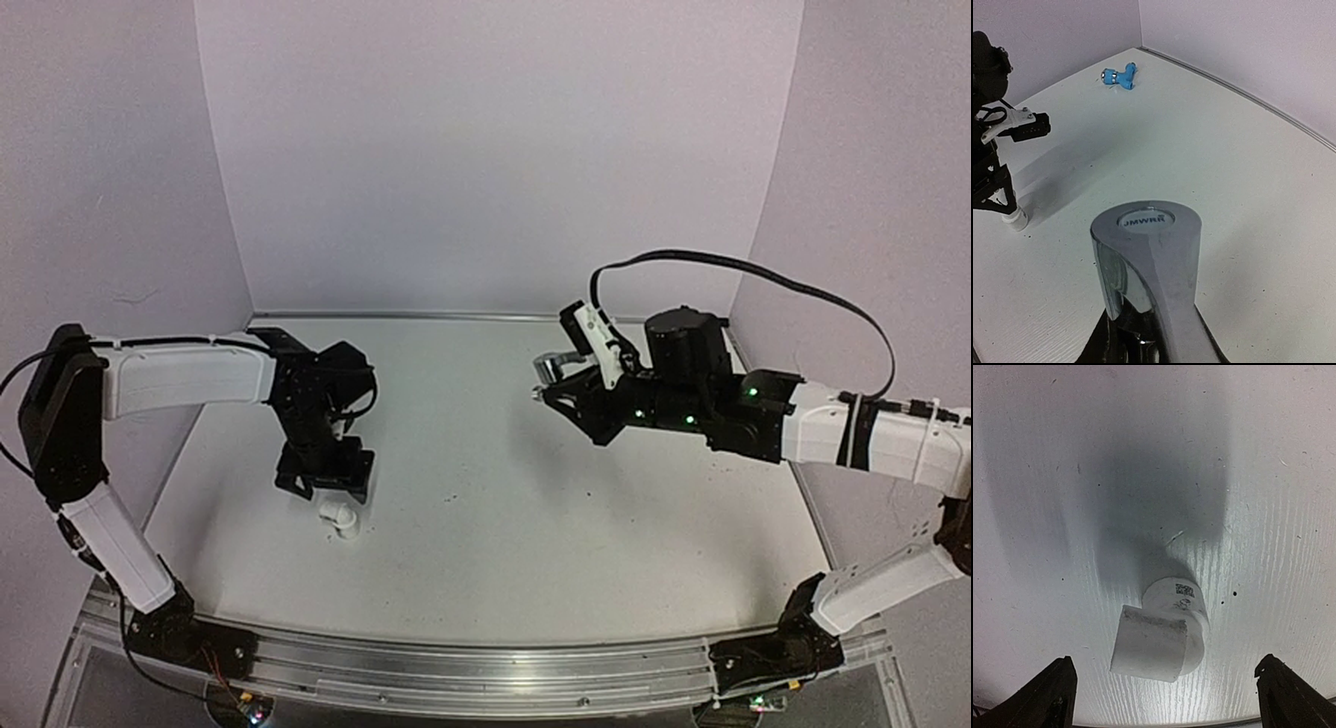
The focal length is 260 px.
Ignoring sideways offset, the small white pipe fitting at (1162,636) is ahead of the fingertips along the tool axis by 0.016 m.
For the TCP to aim directly at the small white pipe fitting at (1162,636), the required in-plane correction is 0.004 m left and 0.005 m up.
